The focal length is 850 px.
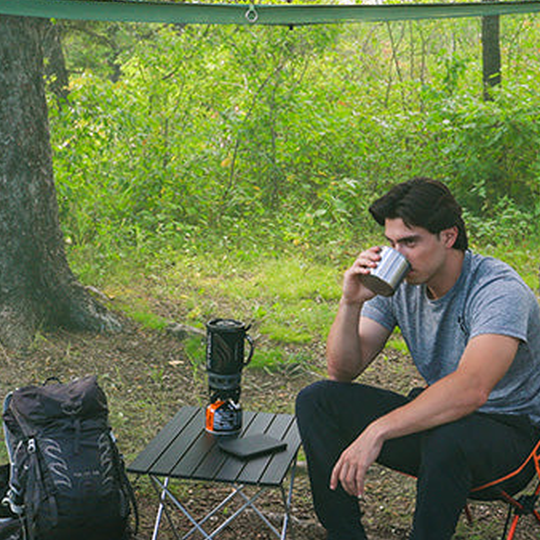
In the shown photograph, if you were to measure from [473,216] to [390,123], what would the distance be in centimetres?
44

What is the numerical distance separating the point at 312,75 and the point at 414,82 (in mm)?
347

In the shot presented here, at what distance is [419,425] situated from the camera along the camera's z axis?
2.41 m

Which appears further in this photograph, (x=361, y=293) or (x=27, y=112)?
(x=27, y=112)

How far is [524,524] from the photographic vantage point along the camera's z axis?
3.01m

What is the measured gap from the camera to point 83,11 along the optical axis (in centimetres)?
285

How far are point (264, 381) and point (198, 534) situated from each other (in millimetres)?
625

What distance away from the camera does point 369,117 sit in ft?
9.81

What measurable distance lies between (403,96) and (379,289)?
0.87m

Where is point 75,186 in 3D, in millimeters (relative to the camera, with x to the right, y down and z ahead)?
(-707, -302, 3209)

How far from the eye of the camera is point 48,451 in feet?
9.36

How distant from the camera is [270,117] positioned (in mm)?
3084

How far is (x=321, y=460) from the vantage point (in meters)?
2.67

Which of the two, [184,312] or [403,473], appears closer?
[403,473]

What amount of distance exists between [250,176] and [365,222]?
477 millimetres

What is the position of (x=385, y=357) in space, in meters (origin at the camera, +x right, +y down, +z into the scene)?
(0.40, 0.30, 2.92)

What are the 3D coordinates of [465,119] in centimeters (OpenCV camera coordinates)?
(65, -50, 285)

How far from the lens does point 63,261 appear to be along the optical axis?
319 centimetres

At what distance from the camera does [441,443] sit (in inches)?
94.7

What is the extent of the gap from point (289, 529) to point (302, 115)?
1.50 metres

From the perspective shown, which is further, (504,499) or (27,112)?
(27,112)
